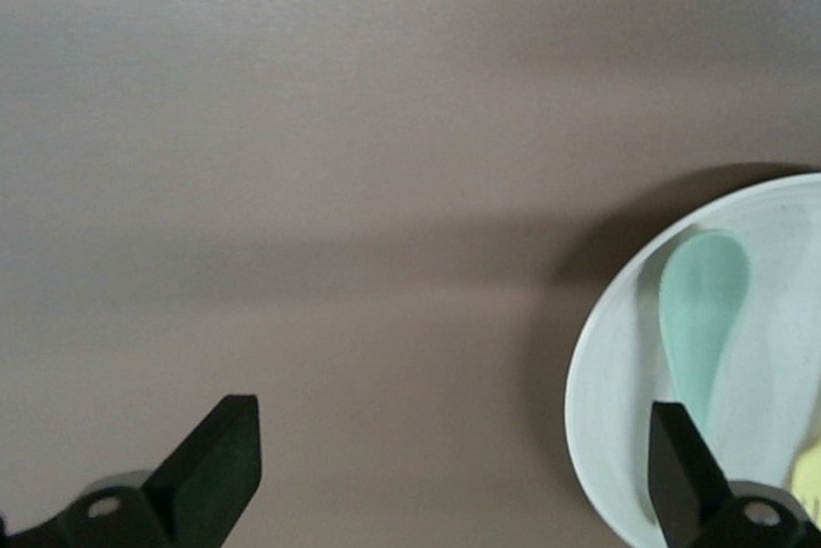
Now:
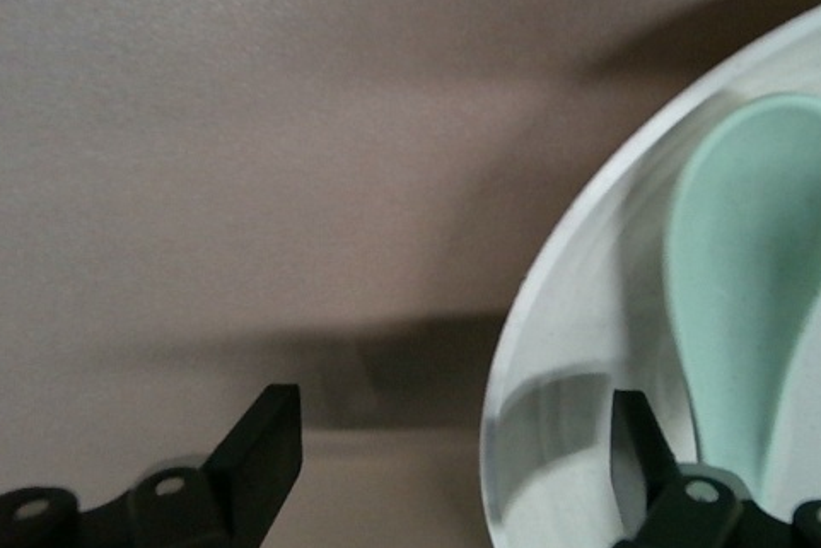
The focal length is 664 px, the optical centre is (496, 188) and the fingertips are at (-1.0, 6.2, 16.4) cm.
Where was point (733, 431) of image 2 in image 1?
[692, 390]
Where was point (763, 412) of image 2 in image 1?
[710, 384]
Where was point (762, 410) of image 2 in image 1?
[709, 383]
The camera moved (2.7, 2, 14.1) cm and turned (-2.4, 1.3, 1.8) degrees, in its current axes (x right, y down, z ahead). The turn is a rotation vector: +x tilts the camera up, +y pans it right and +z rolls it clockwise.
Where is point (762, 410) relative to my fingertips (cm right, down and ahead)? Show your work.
In image 1: (709, 383)
Lens distortion: small
Without the rotation = (709, 383) rotated by (2.4, -1.3, -1.8) degrees = (696, 345)
Parallax in x = 696 - 762 = -66 px
Pixels from centre = 696 - 496 = 200 px
Depth = (focal length · move right - pixels from centre · move ahead) / parallax = (664 · 2.7 - 200 · 14.1) / (-66) = (1792.8 - 2820) / (-66) = -1027.2 / (-66) = 15.6 cm
Right of the camera = (x - centre x) · depth / focal length = (762 - 496) · 15.6 / 664 = 6.2 cm
Down from the camera = (y - centre y) · depth / focal length = (410 - 188) · 15.6 / 664 = 5.2 cm
Offset = (right, down, depth) - fingertips = (6.2, 5.2, 15.6) - (-1.0, 6.2, 16.4) = (7.2, -1.0, -0.8) cm
Would closing now pinch that exact spot? no
